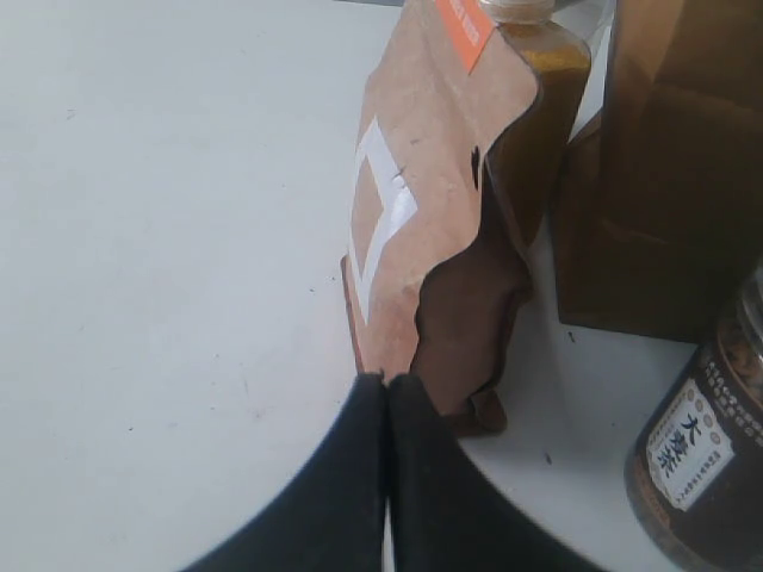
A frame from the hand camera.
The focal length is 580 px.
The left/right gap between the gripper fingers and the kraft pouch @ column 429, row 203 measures 1.4 centimetres right.
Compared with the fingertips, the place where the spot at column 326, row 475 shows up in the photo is lower.
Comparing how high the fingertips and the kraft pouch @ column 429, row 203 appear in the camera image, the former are lower.
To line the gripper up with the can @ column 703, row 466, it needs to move 10.9 centimetres right.
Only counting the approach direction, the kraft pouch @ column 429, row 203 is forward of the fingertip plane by 8.0 centimetres.
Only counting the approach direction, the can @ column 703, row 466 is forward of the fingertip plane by 6.3 centimetres.
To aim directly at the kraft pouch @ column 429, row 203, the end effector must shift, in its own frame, up.
